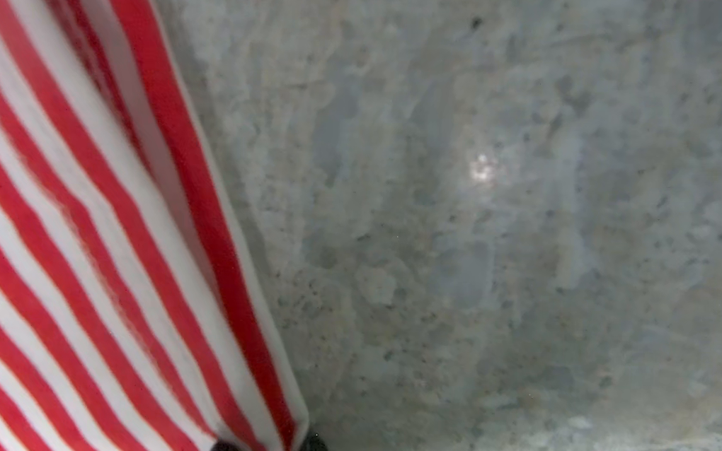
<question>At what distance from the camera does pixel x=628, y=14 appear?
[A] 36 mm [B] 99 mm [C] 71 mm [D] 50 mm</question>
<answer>[C] 71 mm</answer>
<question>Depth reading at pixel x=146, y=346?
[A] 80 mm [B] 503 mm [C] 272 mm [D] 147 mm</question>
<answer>[A] 80 mm</answer>
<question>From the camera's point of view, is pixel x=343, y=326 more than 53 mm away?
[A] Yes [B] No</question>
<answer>[A] Yes</answer>
